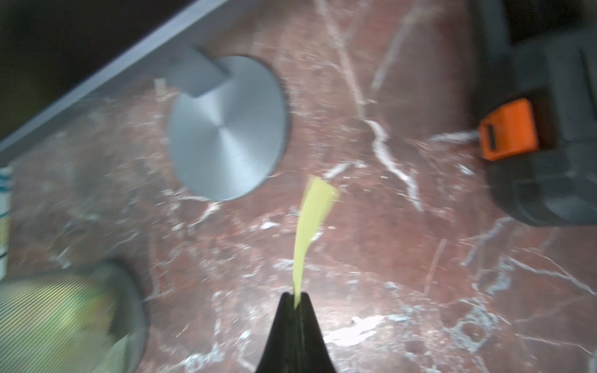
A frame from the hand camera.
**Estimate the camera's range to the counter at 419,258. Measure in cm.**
I'd say 22.9 cm.

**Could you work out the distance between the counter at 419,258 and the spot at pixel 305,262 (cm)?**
About 12.9 cm, straight-line.

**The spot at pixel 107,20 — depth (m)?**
Roughly 0.101 m from the viewpoint.

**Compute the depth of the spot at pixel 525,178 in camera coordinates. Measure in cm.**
15.9 cm, roughly.

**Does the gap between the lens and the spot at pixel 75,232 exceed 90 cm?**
Nope.

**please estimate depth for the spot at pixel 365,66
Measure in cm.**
Looks like 26.0 cm.

